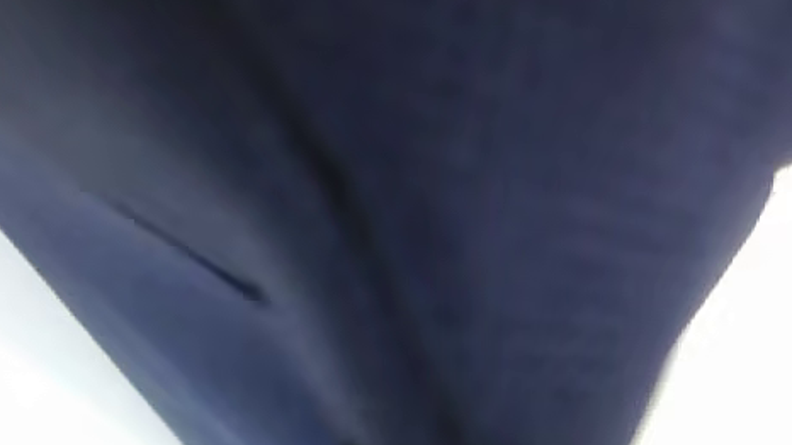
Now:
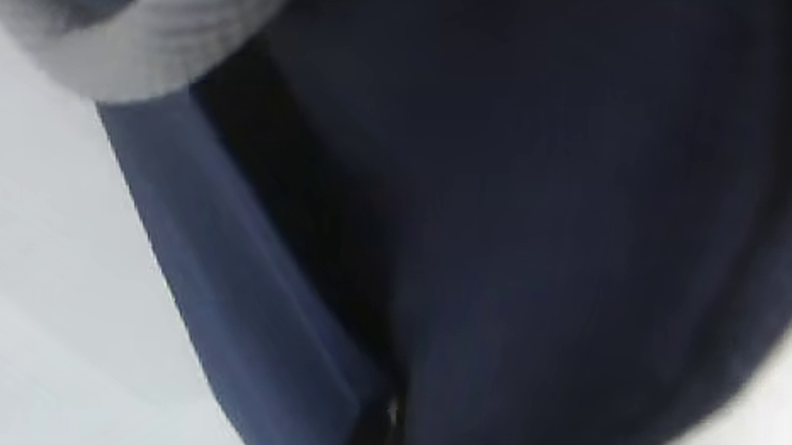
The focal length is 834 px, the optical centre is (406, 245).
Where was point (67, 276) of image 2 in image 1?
out of view
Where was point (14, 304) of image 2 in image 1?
out of view
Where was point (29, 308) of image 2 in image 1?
out of view
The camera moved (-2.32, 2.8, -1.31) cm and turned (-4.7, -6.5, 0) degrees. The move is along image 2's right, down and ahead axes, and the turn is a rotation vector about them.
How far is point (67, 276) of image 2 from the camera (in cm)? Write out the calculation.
Same point in image 1: out of view, so can't triangulate
Estimated depth ≈ 26.1 cm
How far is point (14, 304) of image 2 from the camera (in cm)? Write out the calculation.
Same point in image 1: out of view, so can't triangulate
Estimated depth ≈ 26.0 cm
